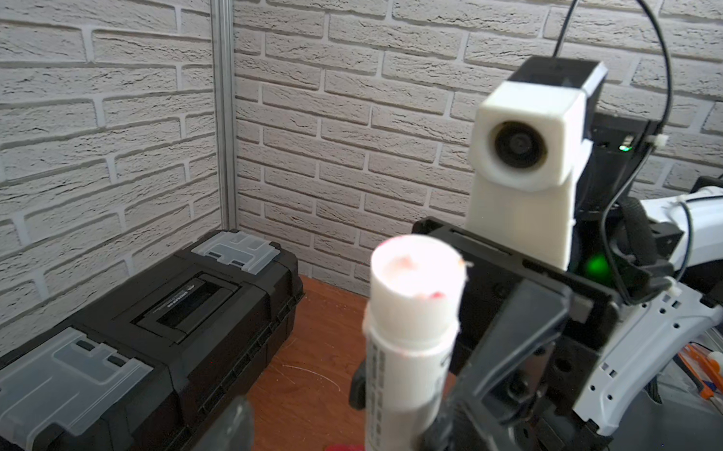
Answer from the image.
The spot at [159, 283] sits 47.7 cm from the camera.
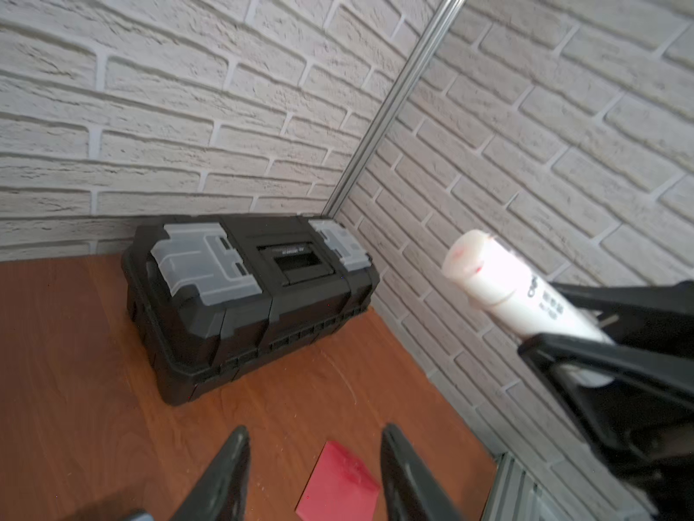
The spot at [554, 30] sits 57.3 cm from the camera.
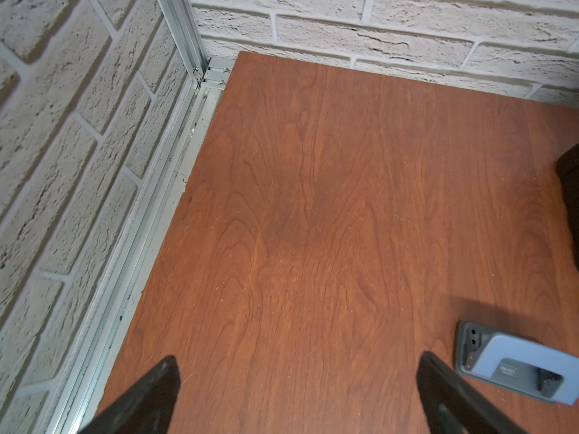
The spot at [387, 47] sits 41.7 cm from the camera.
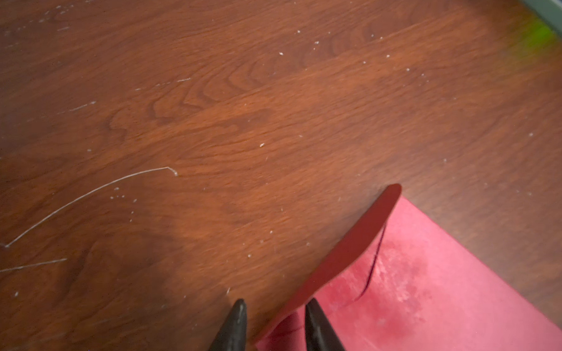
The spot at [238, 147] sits 14.3 cm from the camera.
